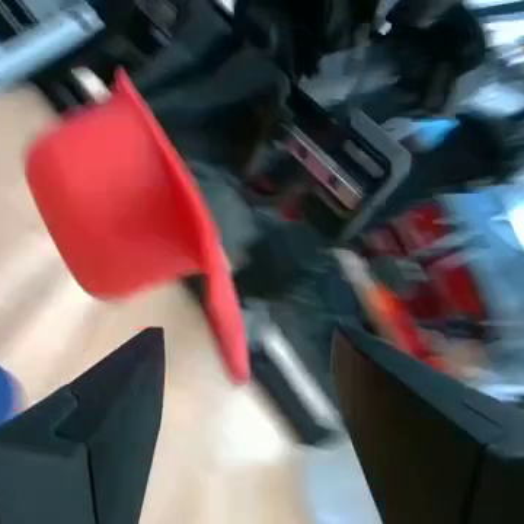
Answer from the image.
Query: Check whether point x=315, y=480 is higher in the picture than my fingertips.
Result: no
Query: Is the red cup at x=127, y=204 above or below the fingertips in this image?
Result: above
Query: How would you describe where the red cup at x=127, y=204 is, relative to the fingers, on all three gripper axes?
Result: 34 mm left, then 21 mm up, then 50 mm forward
